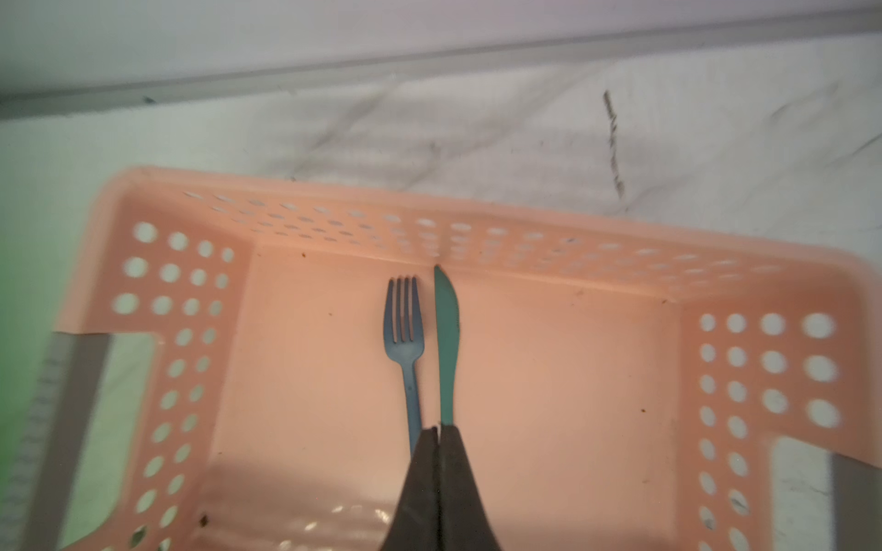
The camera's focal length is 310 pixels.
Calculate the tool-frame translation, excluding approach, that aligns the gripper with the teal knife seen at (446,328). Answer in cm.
The gripper should go 0.8cm to the right and 2.5cm down.
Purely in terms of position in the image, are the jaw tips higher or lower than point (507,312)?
The jaw tips are lower in the image.
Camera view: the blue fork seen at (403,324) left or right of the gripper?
For the blue fork seen at (403,324), it's left.
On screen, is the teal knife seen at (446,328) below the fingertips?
No.
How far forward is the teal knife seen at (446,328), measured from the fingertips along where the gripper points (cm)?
Still 8.6cm.
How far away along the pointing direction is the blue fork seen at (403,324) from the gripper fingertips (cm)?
Around 8.5cm to go.
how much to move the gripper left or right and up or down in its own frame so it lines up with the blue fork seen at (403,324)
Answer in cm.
Aligning the claw with the blue fork seen at (403,324) in gripper coordinates takes 1.7cm to the left and 2.1cm down.
